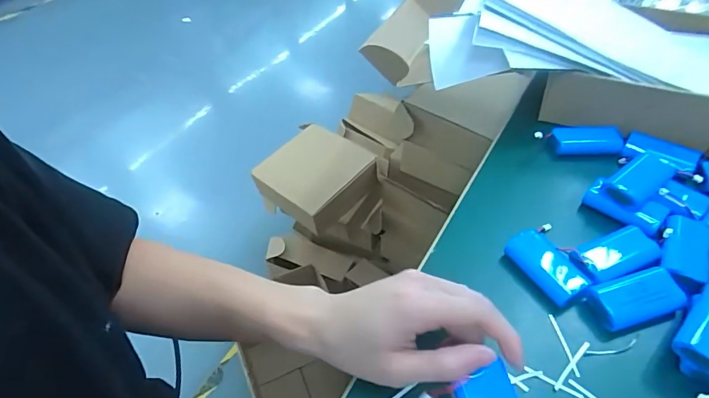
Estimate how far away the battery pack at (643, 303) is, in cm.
34.3
